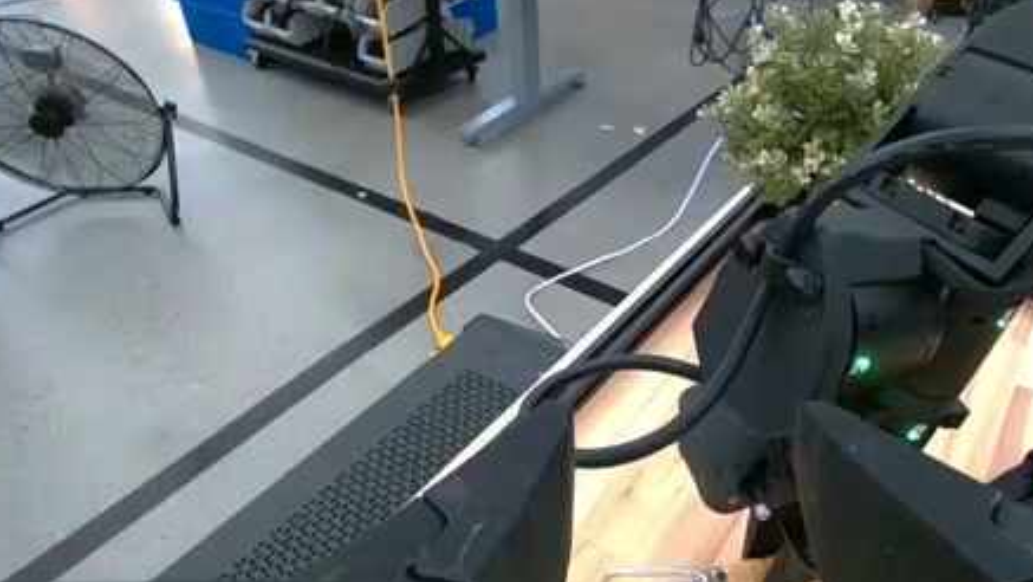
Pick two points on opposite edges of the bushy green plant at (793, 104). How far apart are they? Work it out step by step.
Physical size ≈ 15.1 cm
Edge pixels: (736, 169), (881, 6)
Apparent size = sqrt((881 - 736)^2 + (169 - 6)^2) = 218 px
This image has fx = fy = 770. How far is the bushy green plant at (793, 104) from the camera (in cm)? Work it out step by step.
Distance = focal length * physical size / apparent size = 770 * 15.1 / 218 = 53.3 cm
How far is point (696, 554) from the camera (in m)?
0.43
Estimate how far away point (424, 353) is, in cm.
186.5
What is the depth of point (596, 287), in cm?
209.3
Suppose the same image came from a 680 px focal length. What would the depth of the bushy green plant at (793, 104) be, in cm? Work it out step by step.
Distance = focal length * physical size / apparent size = 680 * 15.1 / 218 = 47.1 cm
